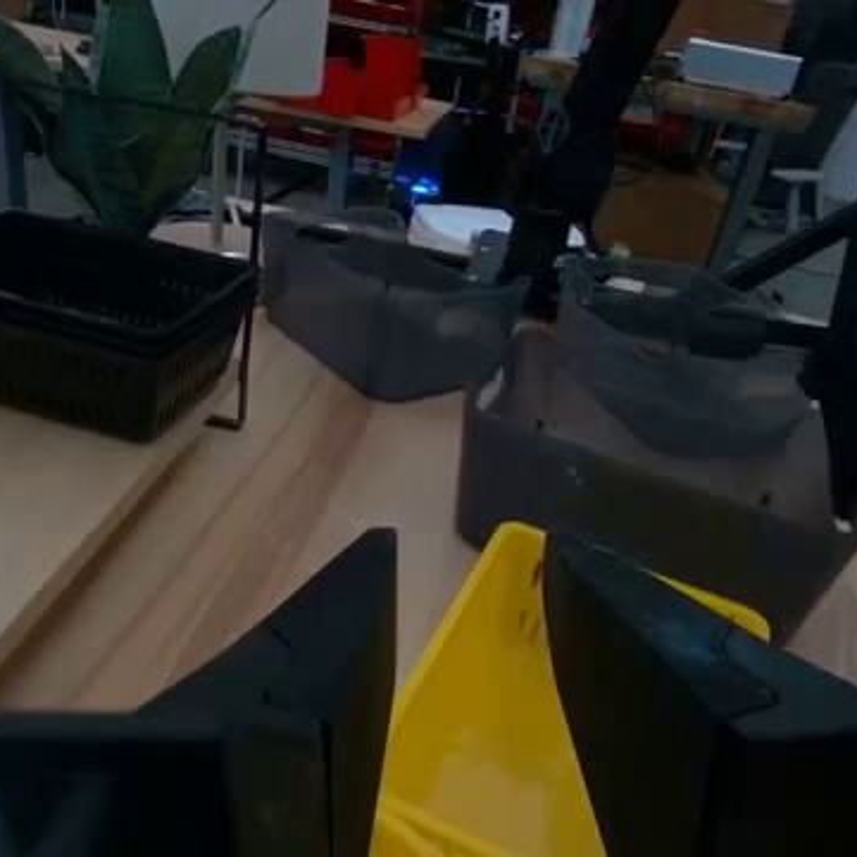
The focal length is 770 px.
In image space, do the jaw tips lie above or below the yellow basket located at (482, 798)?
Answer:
above
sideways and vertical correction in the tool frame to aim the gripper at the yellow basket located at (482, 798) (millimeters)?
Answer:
16 millimeters to the right and 170 millimeters down
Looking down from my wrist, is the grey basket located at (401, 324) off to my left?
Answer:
yes
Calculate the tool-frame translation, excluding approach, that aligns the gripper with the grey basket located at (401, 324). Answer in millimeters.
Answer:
19 millimeters to the left and 53 millimeters down
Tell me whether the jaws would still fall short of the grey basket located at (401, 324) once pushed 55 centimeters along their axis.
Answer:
no
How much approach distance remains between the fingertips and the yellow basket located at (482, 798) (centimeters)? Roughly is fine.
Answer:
about 13 centimeters
